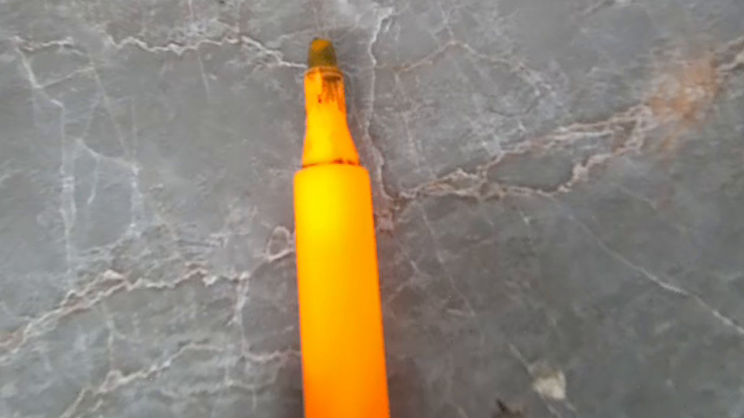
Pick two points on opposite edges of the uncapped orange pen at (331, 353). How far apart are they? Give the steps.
Actual span: about 1.4 cm
Endpoints: (301, 355), (384, 350)
Apparent span = sqrt((384 - 301)^2 + (355 - 350)^2) = 83 px
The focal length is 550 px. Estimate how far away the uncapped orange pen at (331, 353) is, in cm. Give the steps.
Depth = focal length * actual span / apparent span = 550 * 1.4 / 83 = 9.3 cm
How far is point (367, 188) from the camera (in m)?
0.103
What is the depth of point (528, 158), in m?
0.110
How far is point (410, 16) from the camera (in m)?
0.119
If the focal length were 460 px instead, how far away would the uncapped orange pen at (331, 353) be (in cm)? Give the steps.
Depth = focal length * actual span / apparent span = 460 * 1.4 / 83 = 7.8 cm
